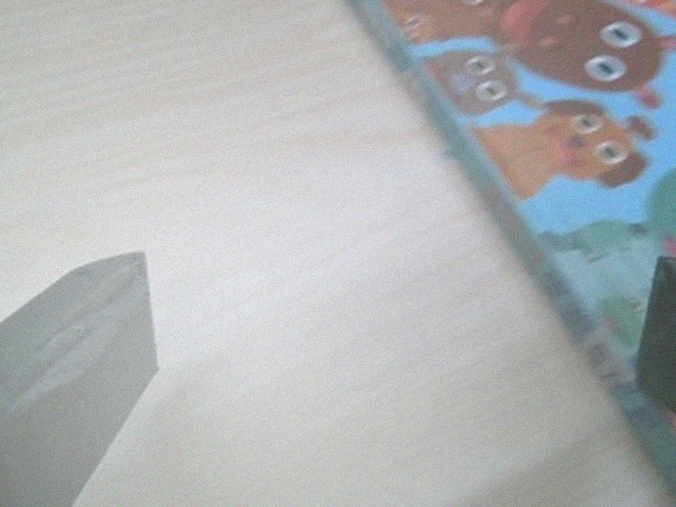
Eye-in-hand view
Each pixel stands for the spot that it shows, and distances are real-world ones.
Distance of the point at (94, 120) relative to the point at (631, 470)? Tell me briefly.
Straight line: 152mm.

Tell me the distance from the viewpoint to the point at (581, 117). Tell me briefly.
Somewhere near 119mm.

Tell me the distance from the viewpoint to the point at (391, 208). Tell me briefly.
Maybe 128mm.

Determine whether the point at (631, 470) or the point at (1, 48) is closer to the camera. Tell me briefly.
I'd say the point at (631, 470).

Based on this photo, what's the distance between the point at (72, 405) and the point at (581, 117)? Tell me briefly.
About 117mm, straight-line.

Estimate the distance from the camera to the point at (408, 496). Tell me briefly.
97mm or so.

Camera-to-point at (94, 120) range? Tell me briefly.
Maybe 141mm.

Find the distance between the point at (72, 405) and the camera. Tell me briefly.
Its depth is about 67mm.

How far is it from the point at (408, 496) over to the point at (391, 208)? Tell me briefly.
Around 65mm, point to point.

